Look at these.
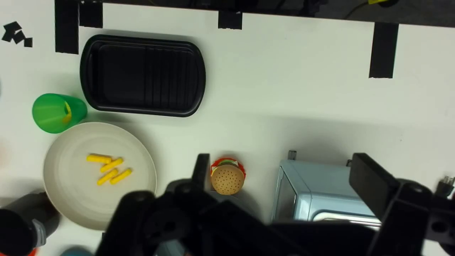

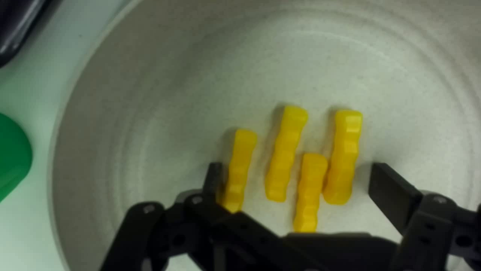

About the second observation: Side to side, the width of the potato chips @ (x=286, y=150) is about 0.013 metres.
